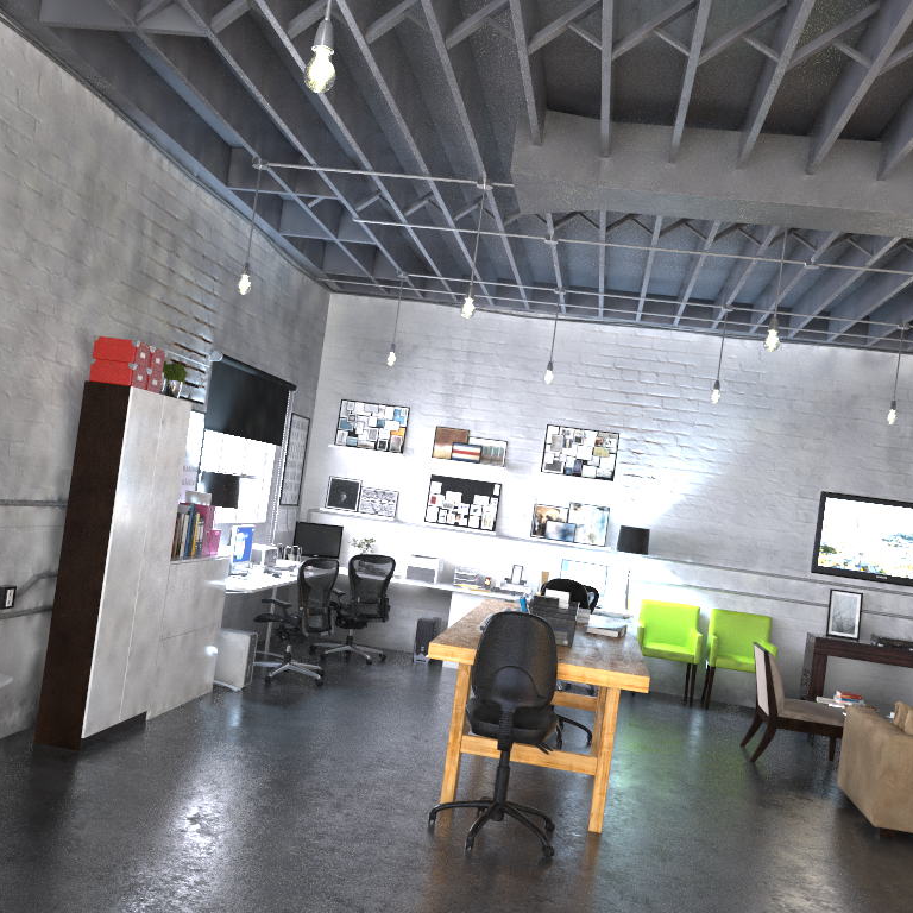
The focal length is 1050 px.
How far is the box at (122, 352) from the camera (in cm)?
601.4
